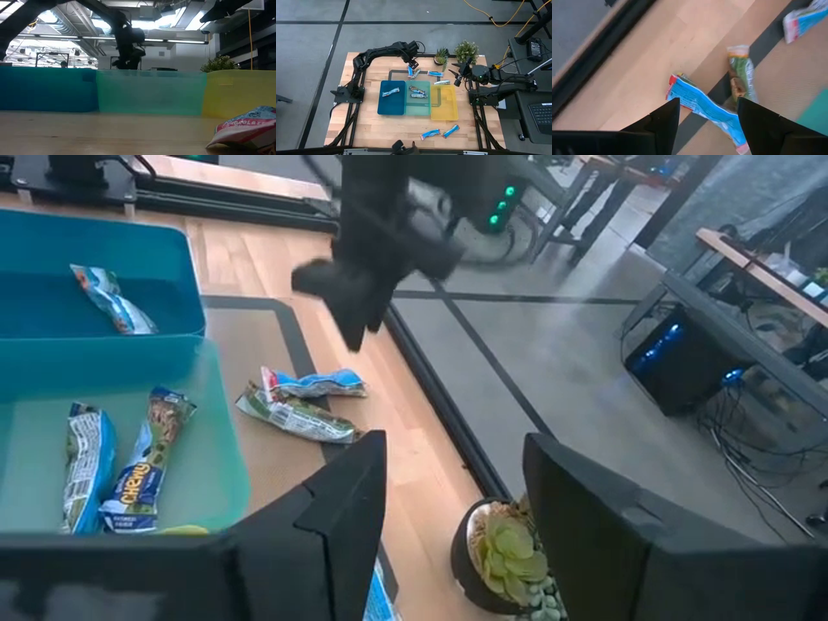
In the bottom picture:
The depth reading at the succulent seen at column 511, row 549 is 34.7 cm.
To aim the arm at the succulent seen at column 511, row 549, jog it 7.1 cm right and 19.6 cm down.
